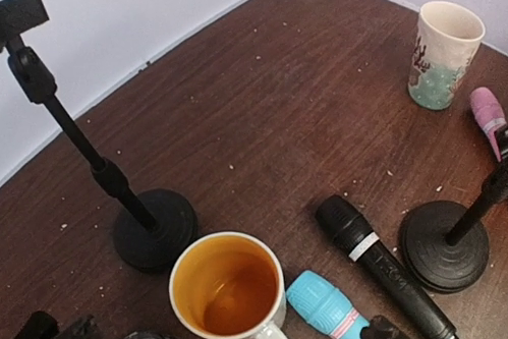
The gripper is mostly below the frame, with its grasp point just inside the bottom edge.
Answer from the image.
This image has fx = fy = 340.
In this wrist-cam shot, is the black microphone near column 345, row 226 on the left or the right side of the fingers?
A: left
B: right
B
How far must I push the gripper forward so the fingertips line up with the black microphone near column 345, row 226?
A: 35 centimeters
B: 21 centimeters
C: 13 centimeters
B
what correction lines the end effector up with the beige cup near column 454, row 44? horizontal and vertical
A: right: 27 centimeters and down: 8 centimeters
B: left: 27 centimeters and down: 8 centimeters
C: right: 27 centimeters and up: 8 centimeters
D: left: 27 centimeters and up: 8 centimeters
C
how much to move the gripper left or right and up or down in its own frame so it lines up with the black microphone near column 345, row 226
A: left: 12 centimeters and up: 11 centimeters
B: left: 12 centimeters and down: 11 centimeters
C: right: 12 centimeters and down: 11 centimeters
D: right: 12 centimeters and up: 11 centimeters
C
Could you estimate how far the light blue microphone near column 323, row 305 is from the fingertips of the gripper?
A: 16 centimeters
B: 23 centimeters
B
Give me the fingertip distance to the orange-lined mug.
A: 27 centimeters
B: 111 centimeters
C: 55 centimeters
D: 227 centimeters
A
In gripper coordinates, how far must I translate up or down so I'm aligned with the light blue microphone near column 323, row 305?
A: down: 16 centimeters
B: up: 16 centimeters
A
